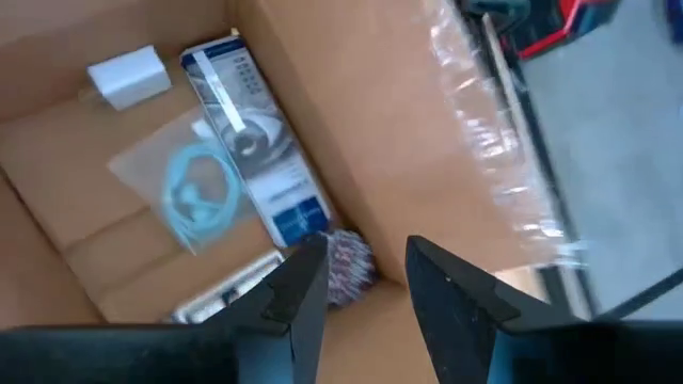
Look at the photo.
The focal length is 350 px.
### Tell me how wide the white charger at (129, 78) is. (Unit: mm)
44 mm.

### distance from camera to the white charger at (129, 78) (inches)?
9.2 in.

